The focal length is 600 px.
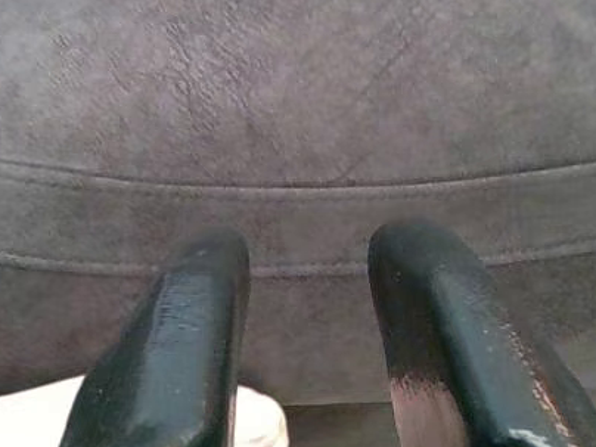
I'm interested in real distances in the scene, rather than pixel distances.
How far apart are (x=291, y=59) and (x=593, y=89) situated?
12.6cm

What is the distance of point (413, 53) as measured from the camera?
0.821 ft

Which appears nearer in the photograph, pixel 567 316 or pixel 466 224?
pixel 466 224

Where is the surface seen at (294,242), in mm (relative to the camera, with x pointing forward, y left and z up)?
(254, 2, -8)

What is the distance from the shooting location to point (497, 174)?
25.1 cm

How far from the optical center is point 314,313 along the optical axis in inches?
10.76

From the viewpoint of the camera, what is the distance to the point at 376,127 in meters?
0.245

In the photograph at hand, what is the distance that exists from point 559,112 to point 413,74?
6.2 cm

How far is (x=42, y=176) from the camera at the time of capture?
0.787ft

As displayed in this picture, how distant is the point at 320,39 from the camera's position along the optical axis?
0.253 meters

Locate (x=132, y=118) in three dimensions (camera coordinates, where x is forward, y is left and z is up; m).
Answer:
(0.243, 0.069, 0.044)

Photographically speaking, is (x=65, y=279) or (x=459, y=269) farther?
(x=65, y=279)

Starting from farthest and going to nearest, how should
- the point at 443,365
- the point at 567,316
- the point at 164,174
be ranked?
the point at 567,316 → the point at 164,174 → the point at 443,365

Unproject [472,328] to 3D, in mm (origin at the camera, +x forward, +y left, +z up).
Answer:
(67, -19, -11)

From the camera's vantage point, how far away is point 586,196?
10.11 inches

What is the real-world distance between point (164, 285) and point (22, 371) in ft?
0.817

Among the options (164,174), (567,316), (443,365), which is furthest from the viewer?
(567,316)

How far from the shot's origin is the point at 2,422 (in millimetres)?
270

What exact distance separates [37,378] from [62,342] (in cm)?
3.1

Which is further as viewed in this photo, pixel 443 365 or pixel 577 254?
pixel 577 254

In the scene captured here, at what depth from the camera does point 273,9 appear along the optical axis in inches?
10.27

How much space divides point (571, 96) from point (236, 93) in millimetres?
138

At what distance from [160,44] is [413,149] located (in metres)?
0.119
